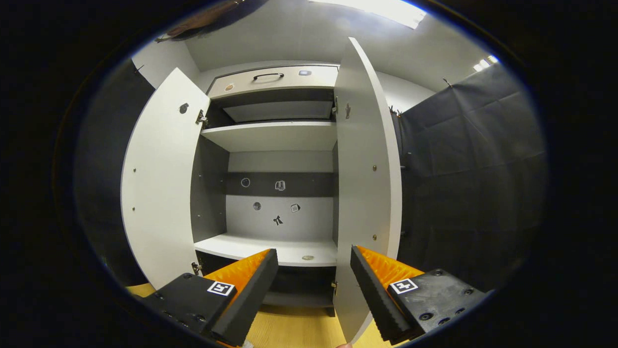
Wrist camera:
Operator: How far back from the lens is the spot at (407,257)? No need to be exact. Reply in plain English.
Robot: I'd say 79 cm.
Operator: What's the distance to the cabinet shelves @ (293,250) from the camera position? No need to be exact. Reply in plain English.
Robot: 49 cm or so.
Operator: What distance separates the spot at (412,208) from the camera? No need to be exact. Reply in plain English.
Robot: Around 87 cm.
